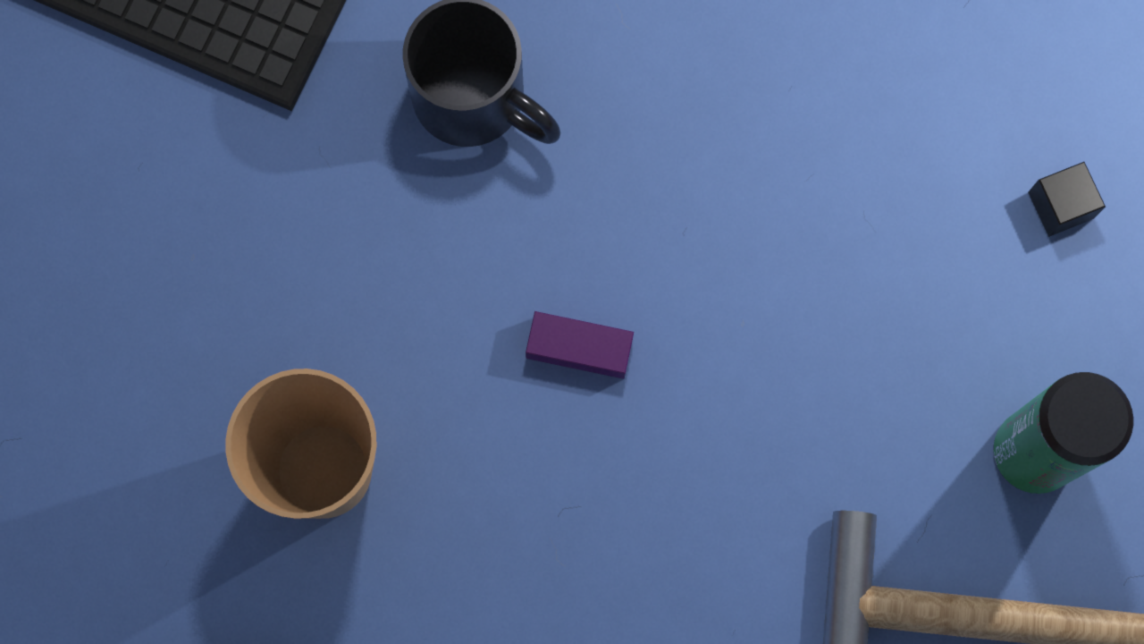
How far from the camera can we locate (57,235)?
4.328 feet

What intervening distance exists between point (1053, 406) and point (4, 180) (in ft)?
2.180

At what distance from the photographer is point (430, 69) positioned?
1339 mm

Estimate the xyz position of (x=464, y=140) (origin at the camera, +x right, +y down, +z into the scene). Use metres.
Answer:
(-0.068, -0.115, 1.320)

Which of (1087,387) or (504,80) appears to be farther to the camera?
(504,80)

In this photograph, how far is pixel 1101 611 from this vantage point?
1.255 m

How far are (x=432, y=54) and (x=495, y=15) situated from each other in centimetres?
7.7

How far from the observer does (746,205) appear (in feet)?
4.350

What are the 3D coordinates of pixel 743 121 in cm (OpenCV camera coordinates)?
(11.0, -12.9, 133.7)

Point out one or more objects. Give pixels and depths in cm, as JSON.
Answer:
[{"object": "can", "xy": [1064, 433], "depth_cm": 116.1}, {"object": "block", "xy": [1066, 199], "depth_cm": 129.5}]

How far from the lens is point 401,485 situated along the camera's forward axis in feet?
4.226

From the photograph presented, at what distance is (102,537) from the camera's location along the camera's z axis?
1280 millimetres

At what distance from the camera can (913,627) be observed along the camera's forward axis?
1252 mm

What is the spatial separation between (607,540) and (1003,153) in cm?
35.5

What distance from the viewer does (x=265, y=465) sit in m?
1.253

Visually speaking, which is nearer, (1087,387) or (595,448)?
(1087,387)

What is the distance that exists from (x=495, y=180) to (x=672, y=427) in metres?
0.194
